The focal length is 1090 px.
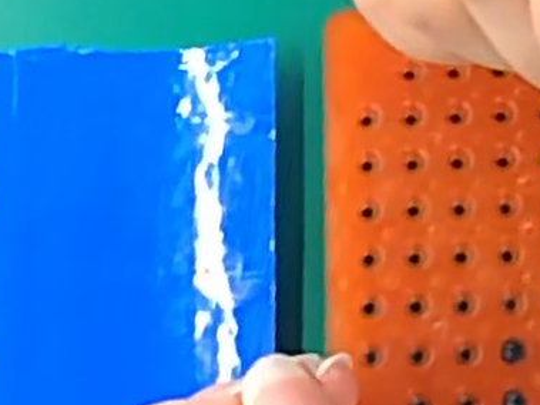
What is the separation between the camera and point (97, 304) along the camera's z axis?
27.5cm

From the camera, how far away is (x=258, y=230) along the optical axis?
0.268 metres

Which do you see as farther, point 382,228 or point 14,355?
point 14,355

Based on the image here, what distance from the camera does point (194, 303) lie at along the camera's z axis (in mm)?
269

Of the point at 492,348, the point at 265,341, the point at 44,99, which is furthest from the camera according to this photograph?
the point at 44,99

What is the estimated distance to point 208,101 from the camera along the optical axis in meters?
0.278

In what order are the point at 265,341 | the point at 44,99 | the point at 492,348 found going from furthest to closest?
1. the point at 44,99
2. the point at 265,341
3. the point at 492,348

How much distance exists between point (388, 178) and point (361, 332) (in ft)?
0.096

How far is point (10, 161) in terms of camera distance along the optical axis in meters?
0.286

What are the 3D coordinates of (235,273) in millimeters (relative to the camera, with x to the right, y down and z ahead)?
(-8, 17, 268)

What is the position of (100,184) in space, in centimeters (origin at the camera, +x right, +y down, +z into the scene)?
(-4.3, -0.4, 28.2)

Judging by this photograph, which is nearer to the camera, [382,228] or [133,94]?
[382,228]

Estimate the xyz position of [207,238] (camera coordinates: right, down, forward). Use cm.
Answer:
(-1.5, 0.9, 27.2)

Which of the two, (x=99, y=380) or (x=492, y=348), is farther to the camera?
(x=99, y=380)

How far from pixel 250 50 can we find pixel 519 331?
116mm

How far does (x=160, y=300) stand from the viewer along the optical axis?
272mm

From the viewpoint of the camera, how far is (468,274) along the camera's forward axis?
197mm

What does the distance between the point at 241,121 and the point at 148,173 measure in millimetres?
27

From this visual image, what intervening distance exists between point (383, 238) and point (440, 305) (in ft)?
0.054

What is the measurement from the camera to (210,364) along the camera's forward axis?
0.263 metres

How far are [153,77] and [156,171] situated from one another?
0.025 meters

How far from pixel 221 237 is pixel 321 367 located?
9.2 cm

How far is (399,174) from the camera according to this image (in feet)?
0.665
